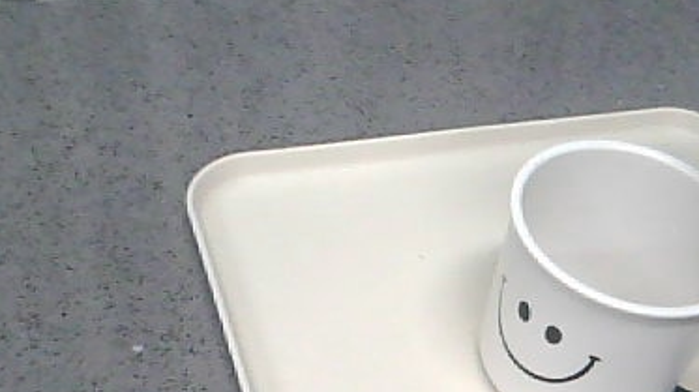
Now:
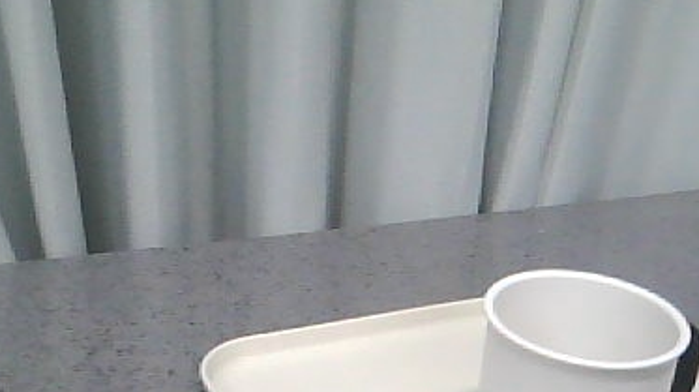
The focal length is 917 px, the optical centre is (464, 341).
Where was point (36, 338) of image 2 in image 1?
[9, 119]
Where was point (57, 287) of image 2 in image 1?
[41, 46]
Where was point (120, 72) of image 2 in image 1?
out of view
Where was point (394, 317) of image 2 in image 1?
[424, 138]
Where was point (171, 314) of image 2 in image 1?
[168, 98]
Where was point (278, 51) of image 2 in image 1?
out of view
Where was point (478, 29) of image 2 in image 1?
out of view
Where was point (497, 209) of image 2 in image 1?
out of view
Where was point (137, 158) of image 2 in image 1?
out of view
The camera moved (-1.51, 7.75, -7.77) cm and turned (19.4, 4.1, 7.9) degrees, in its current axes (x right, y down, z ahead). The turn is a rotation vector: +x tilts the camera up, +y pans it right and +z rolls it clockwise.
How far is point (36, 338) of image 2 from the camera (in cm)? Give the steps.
Match in image 1: (9, 119)
Lens distortion: small
Corrected for the turn = (9, 119) rotated by (-19.4, -4.1, -7.9) degrees = (-75, 502)
Parallax in y = 502 - 338 = 164 px
Pixels from centre = 502 - 341 = 161 px
Depth = (focal length * move down - pixels from centre * move ahead) / parallax = (917 * 7.75 - 161 * (-7.77)) / 164 = (7106.75 - (-1250.97)) / 164 = 8357.72 / 164 = 51.0 cm
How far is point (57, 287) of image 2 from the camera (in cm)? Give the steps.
Match in image 1: (41, 46)
Lens distortion: small
Corrected for the turn = (41, 46) rotated by (-19.4, -4.1, -7.9) degrees = (-39, 425)
Parallax in y = 425 - 287 = 138 px
Pixels from centre = 425 - 341 = 84 px
Depth = (focal length * move down - pixels from centre * move ahead) / parallax = (917 * 7.75 - 84 * (-7.77)) / 138 = (7106.75 - (-652.68)) / 138 = 7759.43 / 138 = 56.2 cm
